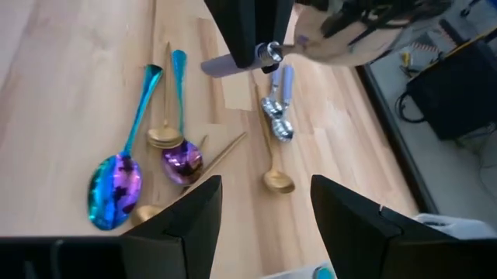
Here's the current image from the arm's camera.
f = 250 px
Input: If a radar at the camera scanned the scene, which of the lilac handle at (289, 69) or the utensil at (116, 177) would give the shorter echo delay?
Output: The utensil.
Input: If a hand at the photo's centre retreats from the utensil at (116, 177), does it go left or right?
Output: Right.
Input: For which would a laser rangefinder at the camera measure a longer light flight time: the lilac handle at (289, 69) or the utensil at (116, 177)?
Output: The lilac handle.
